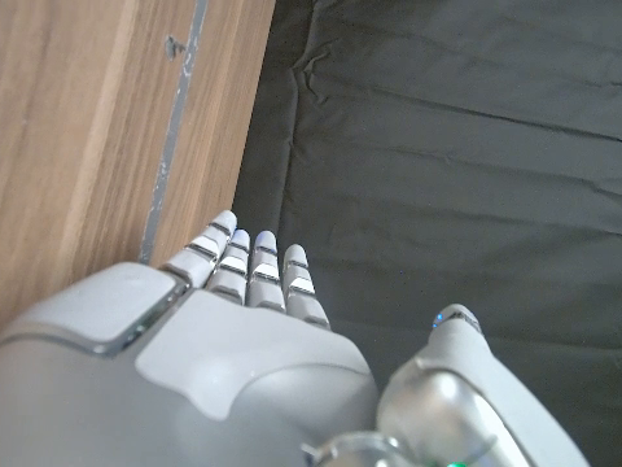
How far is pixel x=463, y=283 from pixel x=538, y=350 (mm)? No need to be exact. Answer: 181 mm
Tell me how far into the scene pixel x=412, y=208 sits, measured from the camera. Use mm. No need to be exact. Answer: 525 mm
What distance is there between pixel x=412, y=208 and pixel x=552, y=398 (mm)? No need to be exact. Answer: 410 mm
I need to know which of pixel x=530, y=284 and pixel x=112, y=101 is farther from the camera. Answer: pixel x=530, y=284
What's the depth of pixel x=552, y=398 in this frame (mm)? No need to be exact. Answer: 537 mm
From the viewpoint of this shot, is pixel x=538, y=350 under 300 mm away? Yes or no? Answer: no
